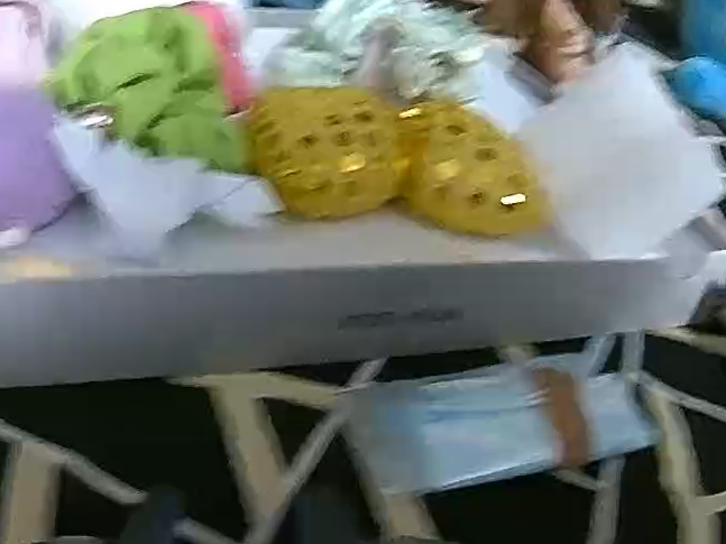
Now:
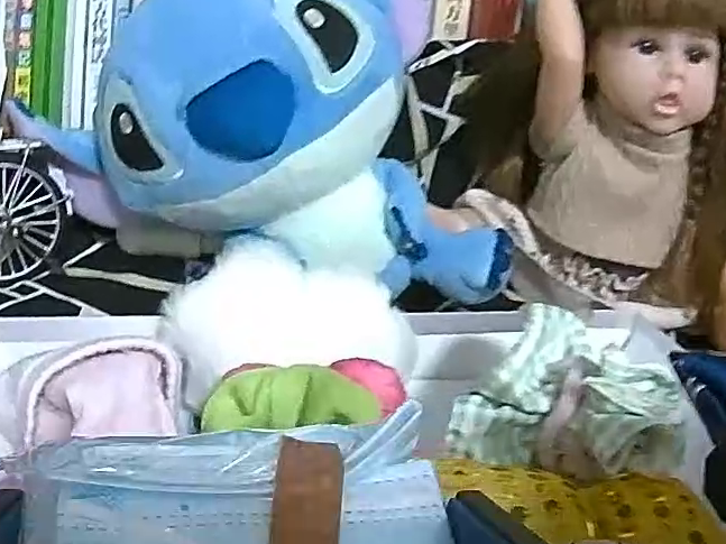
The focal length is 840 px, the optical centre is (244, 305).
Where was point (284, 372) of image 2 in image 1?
[134, 15]
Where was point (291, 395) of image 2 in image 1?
[138, 33]
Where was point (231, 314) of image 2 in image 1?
out of view
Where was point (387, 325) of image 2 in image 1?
out of view
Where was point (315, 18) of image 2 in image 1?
out of view
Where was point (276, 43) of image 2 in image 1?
out of view
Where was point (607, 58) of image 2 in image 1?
out of view
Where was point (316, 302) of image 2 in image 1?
out of view
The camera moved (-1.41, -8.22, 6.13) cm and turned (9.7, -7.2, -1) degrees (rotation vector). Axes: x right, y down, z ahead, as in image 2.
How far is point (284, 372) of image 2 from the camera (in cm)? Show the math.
Match in image 1: (134, 15)
Lens distortion: too large to triangulate
Estimated depth: about 26.9 cm
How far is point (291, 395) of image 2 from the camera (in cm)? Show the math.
Match in image 1: (138, 33)
Lens distortion: too large to triangulate
Estimated depth: about 25.9 cm
